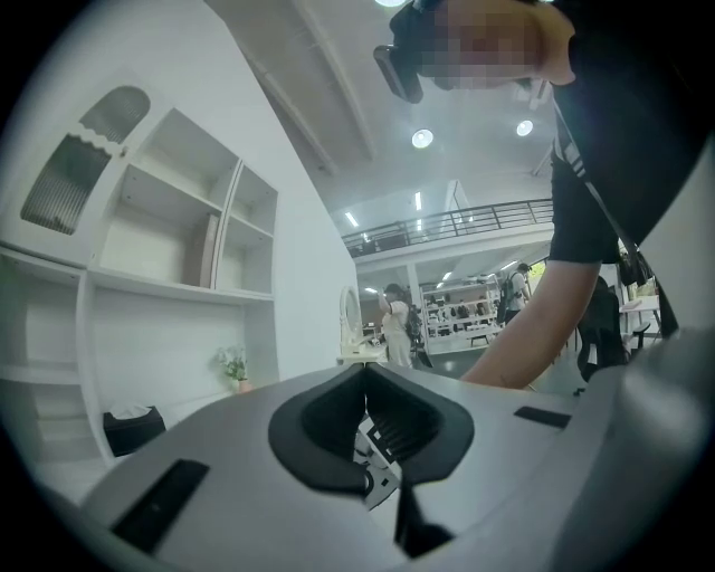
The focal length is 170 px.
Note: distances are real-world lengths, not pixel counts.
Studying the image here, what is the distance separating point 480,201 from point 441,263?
8.127ft

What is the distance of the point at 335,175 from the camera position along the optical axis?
183.02 inches

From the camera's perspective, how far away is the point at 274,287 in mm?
771

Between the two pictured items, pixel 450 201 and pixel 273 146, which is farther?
pixel 450 201

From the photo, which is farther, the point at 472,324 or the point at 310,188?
the point at 472,324

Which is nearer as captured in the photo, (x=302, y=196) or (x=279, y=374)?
(x=279, y=374)

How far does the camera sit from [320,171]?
4.57 metres

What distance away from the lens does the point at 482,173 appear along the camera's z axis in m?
4.00

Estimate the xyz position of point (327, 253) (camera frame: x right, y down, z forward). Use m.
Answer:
(-0.409, -0.390, 2.105)

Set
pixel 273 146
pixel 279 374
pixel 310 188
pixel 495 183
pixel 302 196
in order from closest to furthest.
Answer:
pixel 279 374, pixel 273 146, pixel 302 196, pixel 310 188, pixel 495 183

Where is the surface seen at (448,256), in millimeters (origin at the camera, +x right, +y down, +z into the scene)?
(2351, -723, 4151)

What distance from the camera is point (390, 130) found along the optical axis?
11.636 ft

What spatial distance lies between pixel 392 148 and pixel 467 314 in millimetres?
5206

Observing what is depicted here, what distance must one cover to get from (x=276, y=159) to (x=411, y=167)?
14.361ft

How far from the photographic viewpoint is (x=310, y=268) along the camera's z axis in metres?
1.62

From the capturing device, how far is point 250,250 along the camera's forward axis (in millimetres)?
850

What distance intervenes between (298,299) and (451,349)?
4.73 m

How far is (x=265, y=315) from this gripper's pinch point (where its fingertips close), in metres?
0.81

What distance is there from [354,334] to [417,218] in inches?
166.36

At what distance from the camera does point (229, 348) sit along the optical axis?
655 mm

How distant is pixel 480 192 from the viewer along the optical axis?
4238 millimetres

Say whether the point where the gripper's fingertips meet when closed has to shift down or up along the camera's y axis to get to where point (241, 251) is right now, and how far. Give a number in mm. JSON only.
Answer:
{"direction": "up", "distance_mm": 237}

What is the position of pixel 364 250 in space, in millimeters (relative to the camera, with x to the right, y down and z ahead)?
(147, -1017, 5154)

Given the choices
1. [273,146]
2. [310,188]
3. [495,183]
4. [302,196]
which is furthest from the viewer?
[495,183]

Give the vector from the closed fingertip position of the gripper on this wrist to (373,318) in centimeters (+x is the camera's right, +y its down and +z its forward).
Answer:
(39.1, 98.4, 473.1)

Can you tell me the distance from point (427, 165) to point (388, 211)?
185.4cm

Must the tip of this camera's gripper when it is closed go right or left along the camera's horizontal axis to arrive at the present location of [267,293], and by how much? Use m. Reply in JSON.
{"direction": "left", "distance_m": 0.456}
